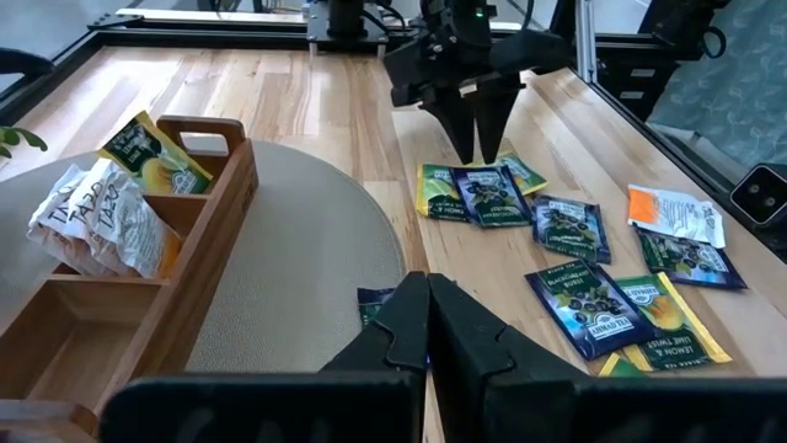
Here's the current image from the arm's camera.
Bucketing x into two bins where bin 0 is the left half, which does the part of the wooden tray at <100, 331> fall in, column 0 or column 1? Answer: column 0
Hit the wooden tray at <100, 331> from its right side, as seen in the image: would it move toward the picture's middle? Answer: no
